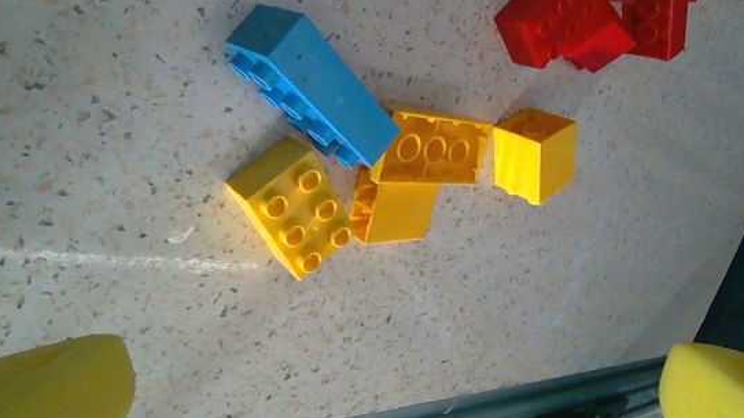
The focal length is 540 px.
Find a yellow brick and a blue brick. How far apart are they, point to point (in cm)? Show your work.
Yellow brick: pixel (294, 206), depth ≈ 20.4 cm
Blue brick: pixel (312, 87), depth ≈ 17.7 cm
Gap in the image plane ≈ 4.3 cm
Depth gap = 20.4 - 17.7 = 2.7 cm
Distance = √(gap in the image plane² + depth gap²) = √(4.3² + 2.7²) = 5.1 cm
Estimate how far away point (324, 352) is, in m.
0.272
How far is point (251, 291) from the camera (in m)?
0.230
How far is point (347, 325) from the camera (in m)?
0.276
